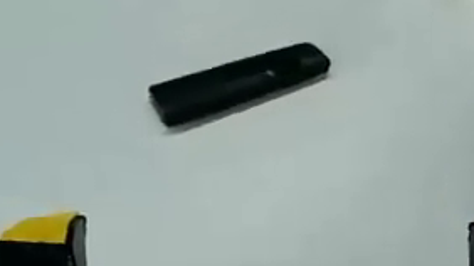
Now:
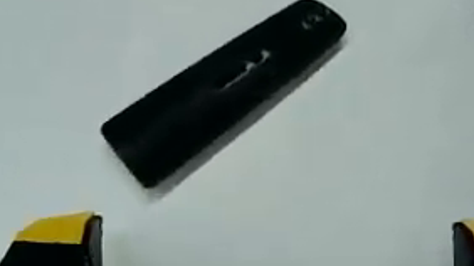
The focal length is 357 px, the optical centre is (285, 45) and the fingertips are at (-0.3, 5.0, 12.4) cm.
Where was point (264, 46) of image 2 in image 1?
[270, 67]
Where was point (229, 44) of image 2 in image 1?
[245, 59]
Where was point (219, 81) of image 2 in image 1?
[232, 78]
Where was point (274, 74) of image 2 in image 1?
[272, 83]
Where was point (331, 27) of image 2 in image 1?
[320, 64]
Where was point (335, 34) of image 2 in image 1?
[322, 69]
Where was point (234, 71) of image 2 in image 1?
[244, 75]
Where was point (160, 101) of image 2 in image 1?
[191, 80]
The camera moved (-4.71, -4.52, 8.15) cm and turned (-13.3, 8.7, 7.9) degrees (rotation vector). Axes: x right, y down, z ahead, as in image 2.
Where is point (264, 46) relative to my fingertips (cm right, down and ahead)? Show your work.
Same point in image 1: (270, 67)
Lens distortion: small
With the camera's turn undone = (270, 67) rotated by (13.3, -8.7, -7.9) degrees = (212, -11)
Disparity in y = -11 - 46 = -57 px
Pixels from centre = -11 - 45 = -56 px
Depth = (focal length × move down - pixels from centre × move ahead) / disparity = (357 × (-4.52) - (-56) × 8.15) / (-57) = (-1613.64 - (-456.4)) / (-57) = -1157.24 / (-57) = 20.3 cm
Right of the camera = (x - centre x) × depth / focal length = (264 - 285) × 20.3 / 357 = -1.2 cm
Down from the camera = (y - centre y) × depth / focal length = (46 - 45) × 20.3 / 357 = 0.1 cm
From the fingertips = (right, down, depth) - fingertips = (-1.2, 0.1, 20.3) - (-0.3, 5.0, 12.4) = (-0.9, -4.9, 7.9) cm
Between the fingers? no
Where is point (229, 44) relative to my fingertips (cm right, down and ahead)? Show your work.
Same point in image 1: (245, 59)
Lens distortion: small
With the camera's turn undone = (245, 59) rotated by (13.3, -8.7, -7.9) degrees = (184, -16)
Disparity in y = -16 - 44 = -60 px
Pixels from centre = -16 - 45 = -61 px
Depth = (focal length × move down - pixels from centre × move ahead) / disparity = (357 × (-4.52) - (-61) × 8.15) / (-60) = (-1613.64 - (-497.15)) / (-60) = -1116.49 / (-60) = 18.6 cm
Right of the camera = (x - centre x) × depth / focal length = (229 - 285) × 18.6 / 357 = -2.9 cm
Down from the camera = (y - centre y) × depth / focal length = (44 - 45) × 18.6 / 357 = -0.1 cm
From the fingertips = (right, down, depth) - fingertips = (-2.9, -0.1, 18.6) - (-0.3, 5.0, 12.4) = (-2.6, -5.1, 6.2) cm
Between the fingers? no
